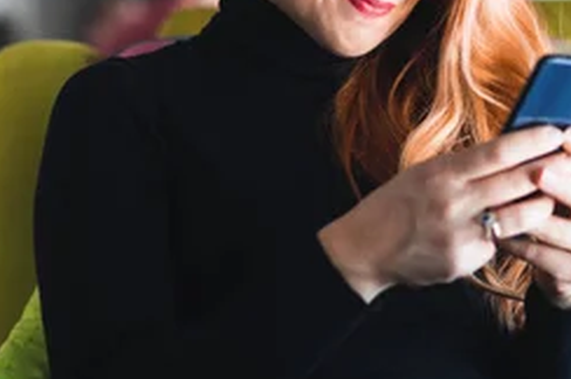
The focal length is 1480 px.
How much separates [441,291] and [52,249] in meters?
0.41

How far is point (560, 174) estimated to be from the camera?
1.32 meters

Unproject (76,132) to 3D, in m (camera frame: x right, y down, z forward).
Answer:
(-0.21, -0.06, 1.46)

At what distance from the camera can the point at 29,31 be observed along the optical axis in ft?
36.4

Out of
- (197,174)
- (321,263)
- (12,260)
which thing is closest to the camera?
(321,263)

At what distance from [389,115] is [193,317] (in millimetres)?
315

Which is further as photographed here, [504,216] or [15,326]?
[15,326]

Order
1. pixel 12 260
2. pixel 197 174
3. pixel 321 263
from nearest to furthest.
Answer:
pixel 321 263, pixel 197 174, pixel 12 260

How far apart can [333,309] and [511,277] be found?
0.36m

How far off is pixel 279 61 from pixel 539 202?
0.40 m

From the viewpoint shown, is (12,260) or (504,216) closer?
(504,216)

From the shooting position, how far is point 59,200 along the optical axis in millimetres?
1413

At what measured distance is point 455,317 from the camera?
154cm

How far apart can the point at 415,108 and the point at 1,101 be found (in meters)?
0.55

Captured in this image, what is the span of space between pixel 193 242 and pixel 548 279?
1.17 feet

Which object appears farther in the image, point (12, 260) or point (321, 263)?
point (12, 260)

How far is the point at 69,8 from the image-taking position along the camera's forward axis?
14070 millimetres

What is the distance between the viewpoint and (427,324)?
152 centimetres

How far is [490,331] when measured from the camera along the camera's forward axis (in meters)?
1.56

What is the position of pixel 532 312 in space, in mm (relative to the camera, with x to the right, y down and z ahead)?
(256, 128, 1547)

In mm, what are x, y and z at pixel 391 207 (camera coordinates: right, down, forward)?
(90, 15, 1254)

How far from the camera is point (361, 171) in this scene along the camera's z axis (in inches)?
62.5

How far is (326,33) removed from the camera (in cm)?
160
